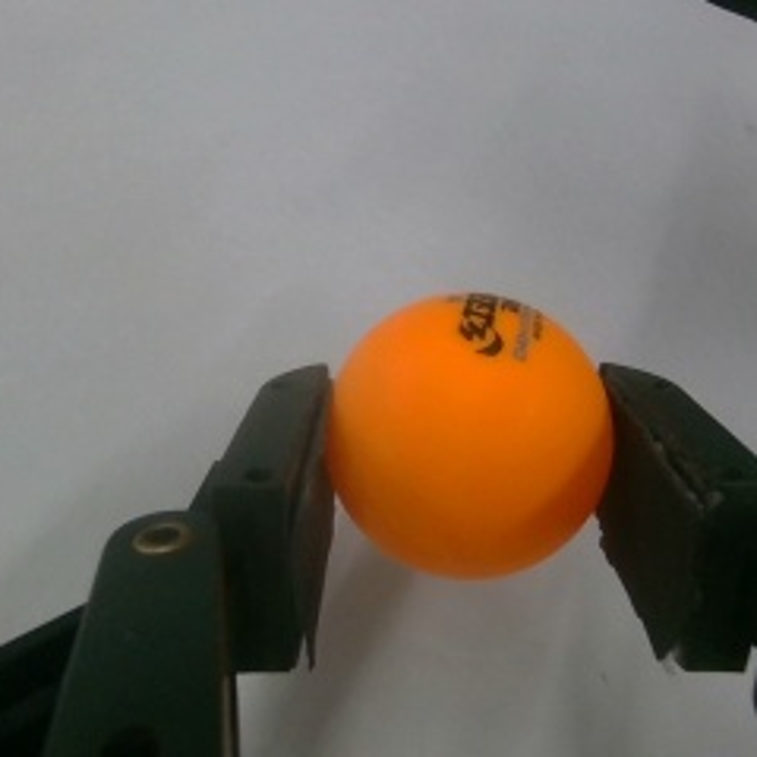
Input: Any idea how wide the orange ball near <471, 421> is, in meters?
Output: 0.033 m
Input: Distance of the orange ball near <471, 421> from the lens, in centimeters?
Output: 6.9 cm
